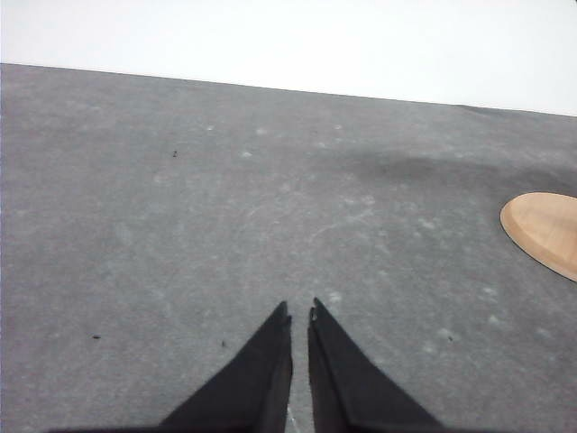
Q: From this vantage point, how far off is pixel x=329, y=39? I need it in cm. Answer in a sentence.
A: In camera coordinates, pixel x=329, y=39 has a depth of 66.7 cm.
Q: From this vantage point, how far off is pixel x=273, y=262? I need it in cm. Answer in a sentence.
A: In camera coordinates, pixel x=273, y=262 has a depth of 31.6 cm.
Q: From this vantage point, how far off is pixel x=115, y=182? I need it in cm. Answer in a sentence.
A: In camera coordinates, pixel x=115, y=182 has a depth of 38.5 cm.
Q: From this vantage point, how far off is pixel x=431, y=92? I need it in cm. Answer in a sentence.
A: In camera coordinates, pixel x=431, y=92 has a depth of 72.8 cm.
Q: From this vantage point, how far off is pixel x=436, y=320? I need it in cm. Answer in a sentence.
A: In camera coordinates, pixel x=436, y=320 has a depth of 28.7 cm.
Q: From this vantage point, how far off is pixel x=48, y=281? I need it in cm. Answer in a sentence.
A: In camera coordinates, pixel x=48, y=281 has a depth of 27.2 cm.
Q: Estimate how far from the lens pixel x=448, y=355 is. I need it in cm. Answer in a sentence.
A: Relative to the camera, pixel x=448, y=355 sits at a depth of 26.2 cm.
